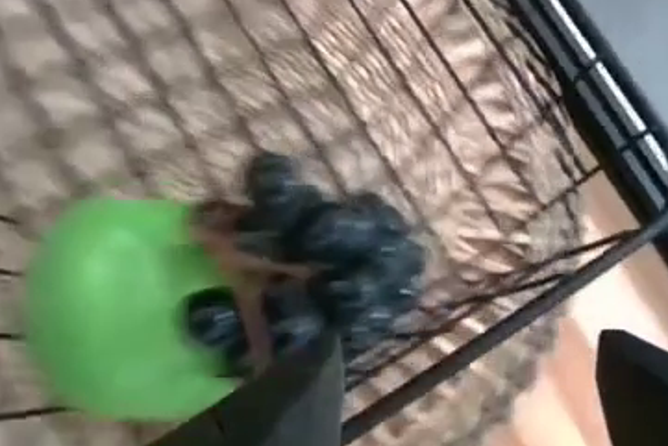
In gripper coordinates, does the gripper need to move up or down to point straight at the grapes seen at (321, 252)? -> down
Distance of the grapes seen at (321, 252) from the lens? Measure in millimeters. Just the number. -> 213
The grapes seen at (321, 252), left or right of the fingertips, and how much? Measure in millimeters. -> left 47
